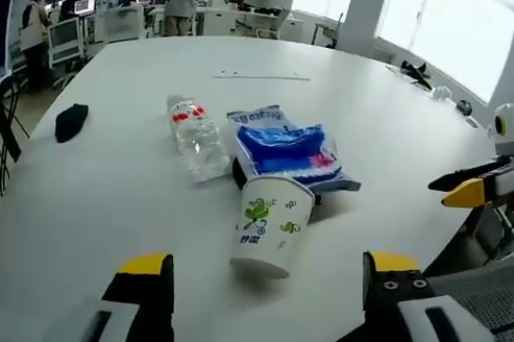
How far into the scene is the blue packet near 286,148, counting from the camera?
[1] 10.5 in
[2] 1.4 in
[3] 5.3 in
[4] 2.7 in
[1]
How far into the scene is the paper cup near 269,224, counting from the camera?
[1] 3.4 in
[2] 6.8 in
[2]
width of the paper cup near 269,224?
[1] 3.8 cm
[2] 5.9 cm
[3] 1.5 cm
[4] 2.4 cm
[2]
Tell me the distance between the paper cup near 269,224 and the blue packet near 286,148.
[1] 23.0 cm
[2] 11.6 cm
[2]
